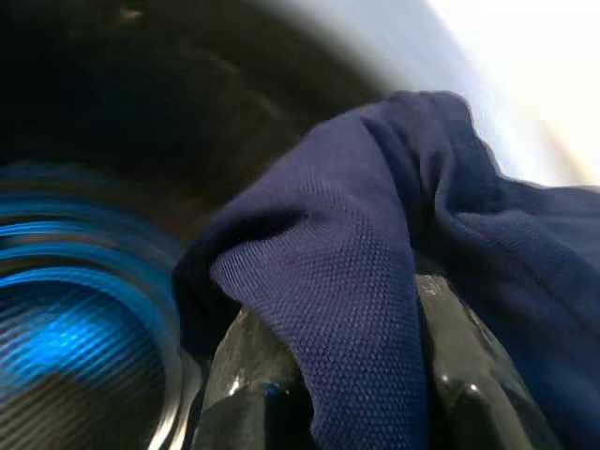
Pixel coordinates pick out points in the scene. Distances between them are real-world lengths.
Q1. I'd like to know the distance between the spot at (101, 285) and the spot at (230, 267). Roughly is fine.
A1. 63 cm or so.

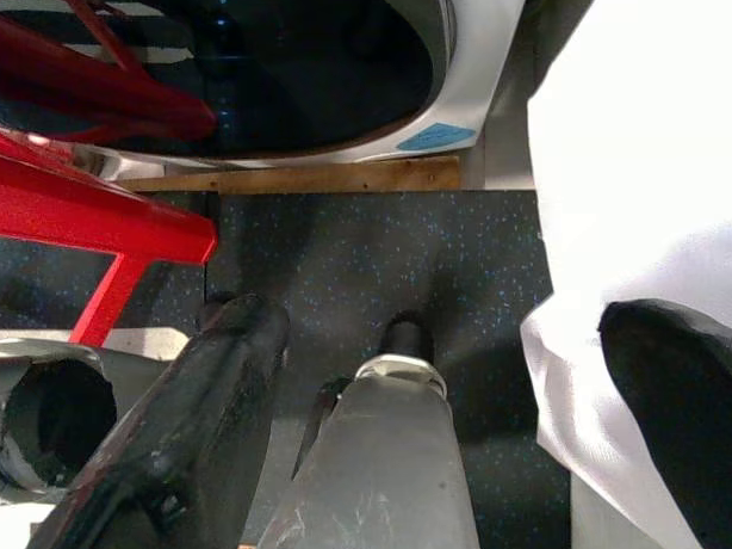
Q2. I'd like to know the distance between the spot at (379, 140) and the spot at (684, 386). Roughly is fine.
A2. 50 cm or so.

